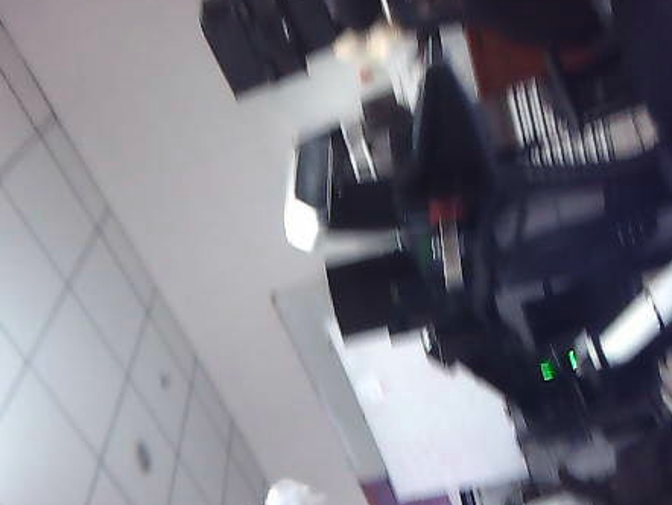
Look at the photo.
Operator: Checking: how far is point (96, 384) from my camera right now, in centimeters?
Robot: 330.3 cm.
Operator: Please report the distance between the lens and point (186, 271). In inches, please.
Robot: 164.5 in.
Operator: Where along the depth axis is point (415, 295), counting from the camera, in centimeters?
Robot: 48.3 cm.
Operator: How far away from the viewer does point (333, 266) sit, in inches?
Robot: 19.5 in.
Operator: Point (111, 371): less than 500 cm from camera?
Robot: Yes.
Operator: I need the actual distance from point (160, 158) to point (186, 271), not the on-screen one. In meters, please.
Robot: 0.720 m.
